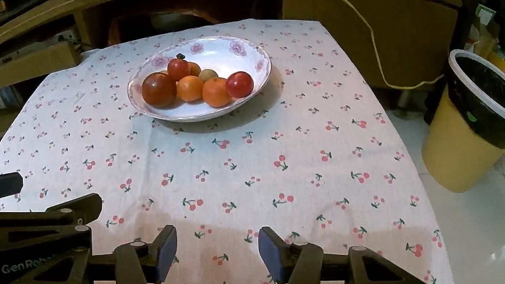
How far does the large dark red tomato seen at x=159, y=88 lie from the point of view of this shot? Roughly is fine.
29 cm from the camera.

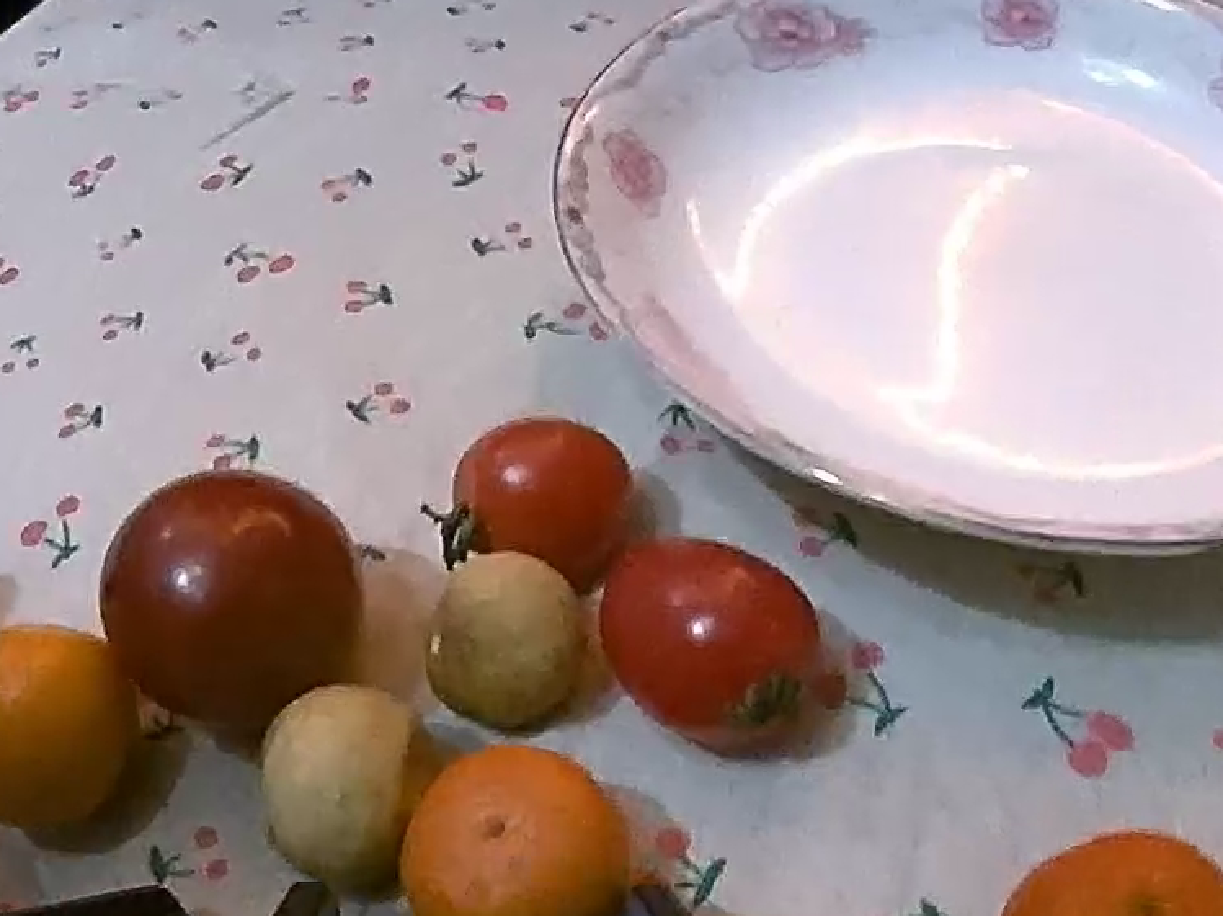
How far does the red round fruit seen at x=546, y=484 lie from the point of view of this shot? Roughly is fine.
19 cm from the camera.

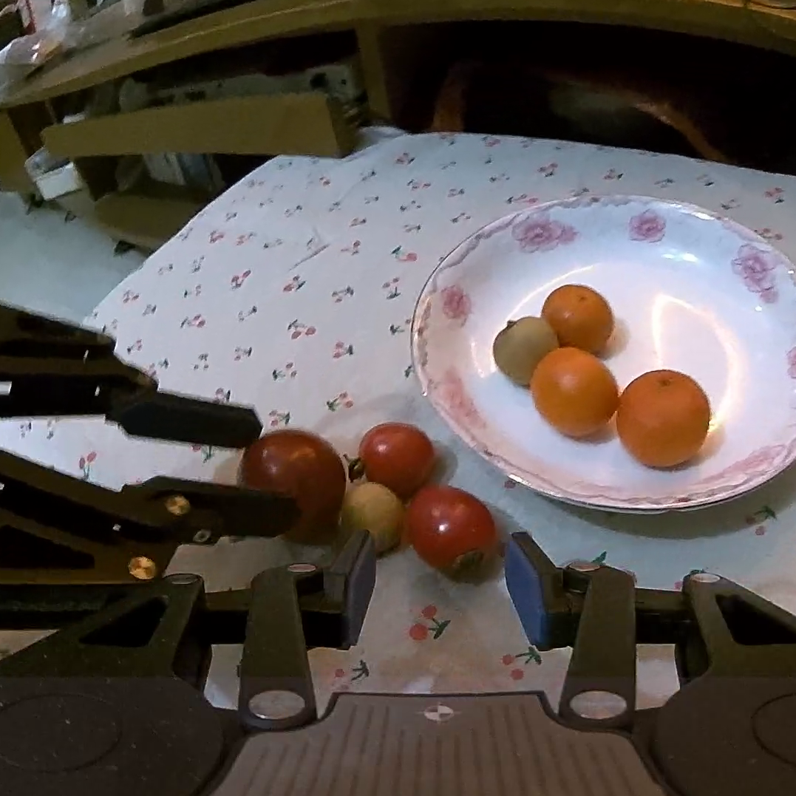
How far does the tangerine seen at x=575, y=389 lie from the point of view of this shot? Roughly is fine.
20 cm from the camera.

